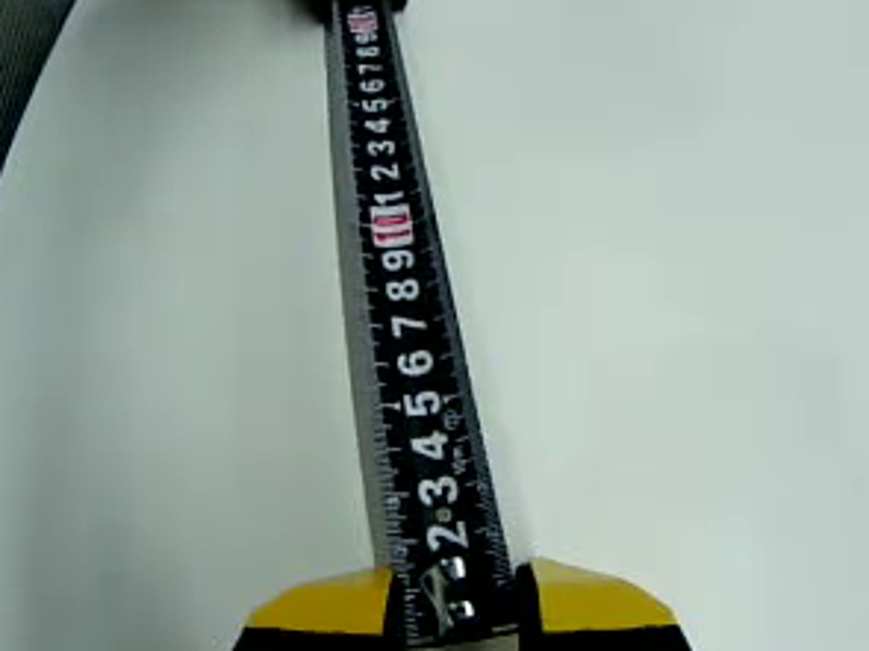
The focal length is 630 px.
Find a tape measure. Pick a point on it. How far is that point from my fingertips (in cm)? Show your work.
Where the fingertips would meet: pixel (462, 562), depth ≈ 12.5 cm
Tape measure: pixel (425, 458), depth ≈ 13.1 cm
Ahead = object depth − fingertip depth = 13.1 − 12.5 = 0.6 cm
Right of the fingertips ≈ -0.8 cm
Down from the fingertips ≈ -2.3 cm
Straight-line distance = √(ahead² + right² + down²) = √(0.6² + (-0.8)² + (-2.3)²) = 2.5 cm
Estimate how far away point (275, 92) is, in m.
0.219
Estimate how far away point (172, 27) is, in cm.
25.1
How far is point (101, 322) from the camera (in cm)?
16.9
